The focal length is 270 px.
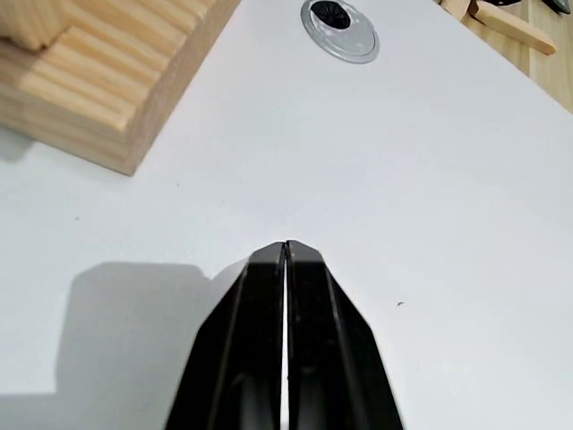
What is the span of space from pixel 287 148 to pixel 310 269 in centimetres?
7.8

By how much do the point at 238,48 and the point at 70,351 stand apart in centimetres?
15.5

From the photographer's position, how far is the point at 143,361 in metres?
0.089

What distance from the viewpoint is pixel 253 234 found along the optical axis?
0.117 meters

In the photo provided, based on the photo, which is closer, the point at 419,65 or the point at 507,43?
the point at 419,65

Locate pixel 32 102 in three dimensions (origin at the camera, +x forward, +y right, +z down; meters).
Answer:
(0.087, -0.083, -0.042)

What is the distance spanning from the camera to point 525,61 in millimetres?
284

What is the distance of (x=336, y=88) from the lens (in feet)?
0.531

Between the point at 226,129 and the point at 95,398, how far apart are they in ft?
0.372

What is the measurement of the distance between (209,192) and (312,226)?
0.160 feet

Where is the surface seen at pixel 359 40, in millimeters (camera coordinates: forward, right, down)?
(183, 49, -128)

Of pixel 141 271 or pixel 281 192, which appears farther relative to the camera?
pixel 281 192

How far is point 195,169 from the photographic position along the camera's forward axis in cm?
11.8

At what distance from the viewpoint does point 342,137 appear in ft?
0.494

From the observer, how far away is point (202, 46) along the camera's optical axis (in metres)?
0.129

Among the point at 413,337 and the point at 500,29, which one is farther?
the point at 500,29

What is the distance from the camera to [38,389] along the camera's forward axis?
0.079m

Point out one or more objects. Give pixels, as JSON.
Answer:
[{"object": "round cable grommet", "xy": [341, 18]}]
